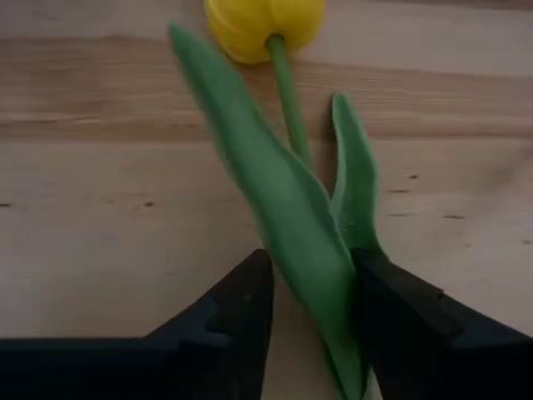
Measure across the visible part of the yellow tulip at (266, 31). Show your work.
Actual span ≈ 3.1 cm
Endpoints: (212, 31), (317, 31)
Apparent span = 317 − 212 = 105 px
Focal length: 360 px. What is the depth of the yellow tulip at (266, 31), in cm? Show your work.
Depth = focal length × actual span / apparent span = 360 × 3.1 / 105 = 10.6 cm
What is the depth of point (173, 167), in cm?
10.9
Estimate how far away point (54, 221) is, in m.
0.102
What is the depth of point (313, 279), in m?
0.100
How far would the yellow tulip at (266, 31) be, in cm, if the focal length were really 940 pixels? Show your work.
Depth = focal length × actual span / apparent span = 940 × 3.1 / 105 = 27.8 cm
